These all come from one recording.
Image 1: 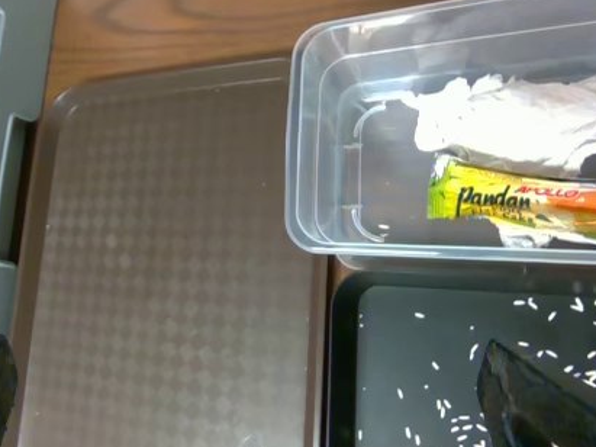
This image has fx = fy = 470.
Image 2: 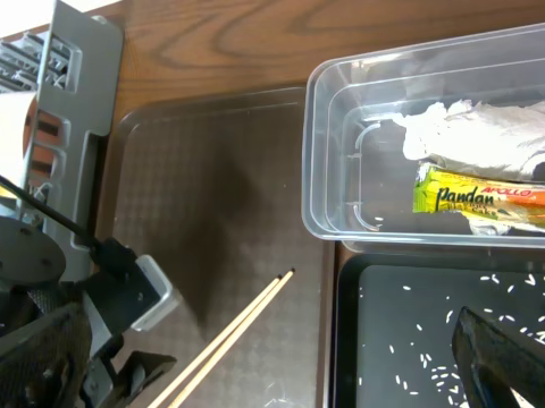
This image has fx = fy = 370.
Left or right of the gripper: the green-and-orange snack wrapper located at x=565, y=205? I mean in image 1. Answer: Right
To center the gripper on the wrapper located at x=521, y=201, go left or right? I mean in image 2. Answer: Right
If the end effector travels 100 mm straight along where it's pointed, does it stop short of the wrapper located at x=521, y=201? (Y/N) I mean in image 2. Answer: Y
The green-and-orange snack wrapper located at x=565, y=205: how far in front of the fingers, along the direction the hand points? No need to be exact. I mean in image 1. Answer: Approximately 178 mm
